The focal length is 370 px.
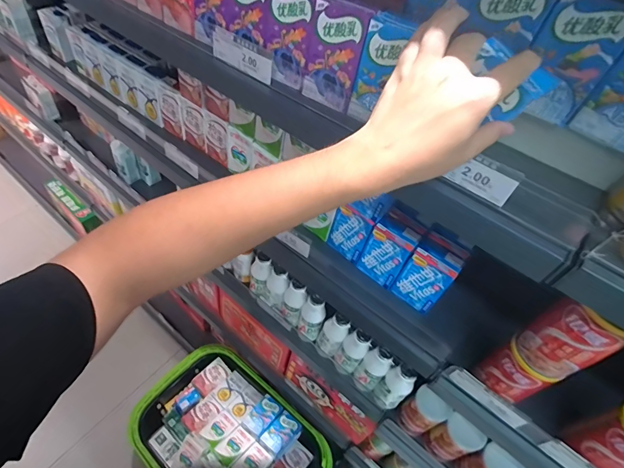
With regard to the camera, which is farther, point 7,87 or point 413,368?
point 7,87

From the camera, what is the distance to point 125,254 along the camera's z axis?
285 millimetres

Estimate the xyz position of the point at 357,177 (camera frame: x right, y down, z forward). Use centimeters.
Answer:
(3.5, -4.5, 30.3)

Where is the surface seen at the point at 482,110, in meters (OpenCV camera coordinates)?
(0.127, -0.092, 0.296)

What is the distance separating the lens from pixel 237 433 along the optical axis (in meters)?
1.04

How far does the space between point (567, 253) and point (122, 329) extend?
148.1 centimetres

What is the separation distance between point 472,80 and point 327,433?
1.01 m

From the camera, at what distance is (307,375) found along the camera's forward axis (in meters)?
0.94

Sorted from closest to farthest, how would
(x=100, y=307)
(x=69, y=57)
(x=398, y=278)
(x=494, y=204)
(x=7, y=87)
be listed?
(x=100, y=307), (x=494, y=204), (x=398, y=278), (x=69, y=57), (x=7, y=87)

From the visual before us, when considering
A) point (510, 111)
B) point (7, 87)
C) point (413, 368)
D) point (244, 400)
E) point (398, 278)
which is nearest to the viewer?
point (510, 111)

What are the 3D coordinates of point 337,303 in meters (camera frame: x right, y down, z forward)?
(0.046, 0.135, 0.734)

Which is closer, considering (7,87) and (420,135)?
(420,135)

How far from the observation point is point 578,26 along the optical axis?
351 millimetres

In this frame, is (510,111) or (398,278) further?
(398,278)

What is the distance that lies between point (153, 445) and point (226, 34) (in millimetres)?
1075

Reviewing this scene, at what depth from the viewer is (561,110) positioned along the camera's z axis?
0.39 meters

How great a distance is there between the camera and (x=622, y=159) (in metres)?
0.39

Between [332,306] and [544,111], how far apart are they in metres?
0.47

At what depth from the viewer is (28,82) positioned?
110.3cm

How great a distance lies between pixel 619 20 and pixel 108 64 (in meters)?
0.85

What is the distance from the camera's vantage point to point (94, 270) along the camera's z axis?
0.924 feet

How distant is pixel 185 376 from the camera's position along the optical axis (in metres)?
1.16

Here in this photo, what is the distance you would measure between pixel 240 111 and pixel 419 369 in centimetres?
54.0
